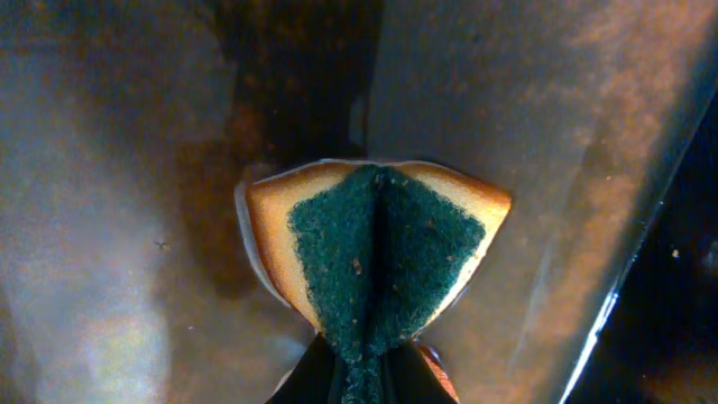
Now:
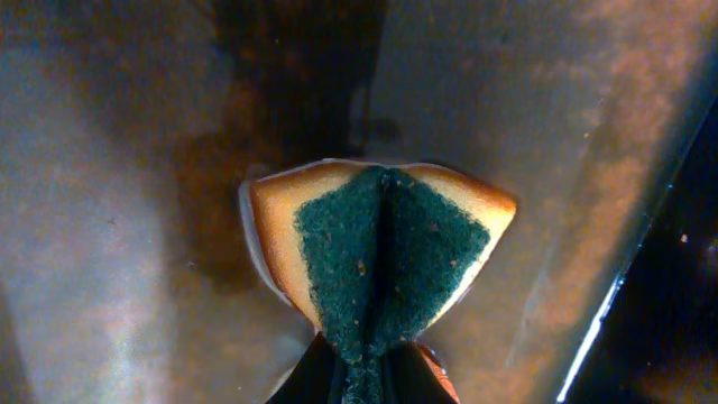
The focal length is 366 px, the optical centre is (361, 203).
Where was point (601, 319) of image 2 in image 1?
[598, 332]
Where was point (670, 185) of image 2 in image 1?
[661, 202]
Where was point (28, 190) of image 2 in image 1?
[29, 199]
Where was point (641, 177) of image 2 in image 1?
[632, 195]
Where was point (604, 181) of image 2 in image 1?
[595, 197]
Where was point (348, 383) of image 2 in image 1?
on the gripper
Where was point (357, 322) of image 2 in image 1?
moved
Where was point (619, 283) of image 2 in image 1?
[615, 296]
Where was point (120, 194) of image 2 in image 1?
[120, 204]
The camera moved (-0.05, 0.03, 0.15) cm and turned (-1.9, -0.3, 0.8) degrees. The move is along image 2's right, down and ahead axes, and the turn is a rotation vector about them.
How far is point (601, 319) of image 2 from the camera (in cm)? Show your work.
In image 1: (598, 332)
Lens distortion: small
Without the rotation = (598, 332) rotated by (1.9, 0.3, -0.8) degrees = (600, 316)
Shift in y = 316 - 319 = -3 px, too small to triangulate
Depth ~ 12.2 cm
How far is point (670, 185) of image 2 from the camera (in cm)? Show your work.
In image 1: (661, 202)
Lens distortion: small
Without the rotation = (661, 202) rotated by (1.9, 0.3, -0.8) degrees = (664, 186)
Shift in x = 664 - 670 = -6 px, too small to triangulate
Depth ~ 9.9 cm
